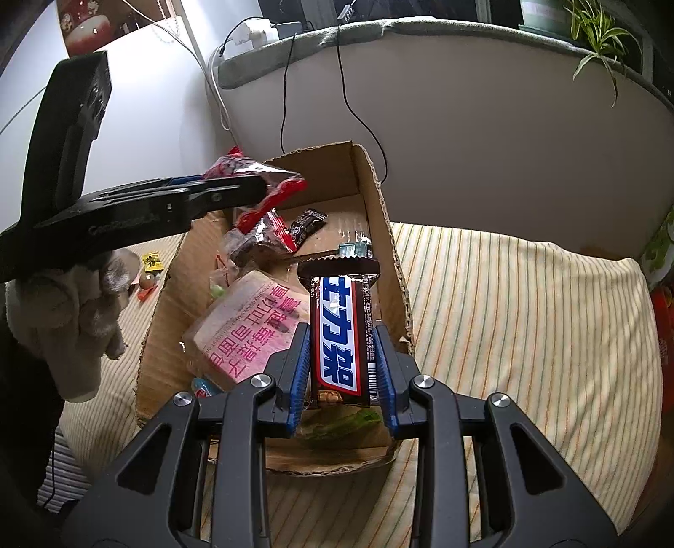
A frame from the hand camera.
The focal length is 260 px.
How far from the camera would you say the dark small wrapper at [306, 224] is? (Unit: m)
0.250 meters
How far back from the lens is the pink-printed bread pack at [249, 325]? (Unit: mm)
159 millimeters
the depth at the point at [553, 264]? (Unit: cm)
17.0 centimeters
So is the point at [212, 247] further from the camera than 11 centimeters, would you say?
Yes
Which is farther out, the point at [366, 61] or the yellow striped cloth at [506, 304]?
The point at [366, 61]
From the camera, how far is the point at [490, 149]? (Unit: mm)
400 millimeters
